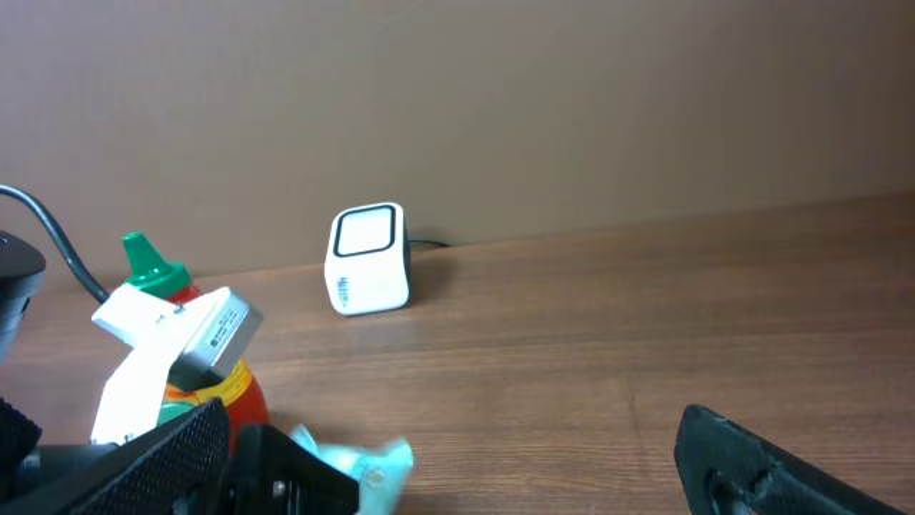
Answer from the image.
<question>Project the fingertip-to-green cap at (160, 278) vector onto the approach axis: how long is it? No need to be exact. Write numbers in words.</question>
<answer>Twenty centimetres.</answer>
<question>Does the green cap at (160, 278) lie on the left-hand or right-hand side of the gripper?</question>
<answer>Left.</answer>
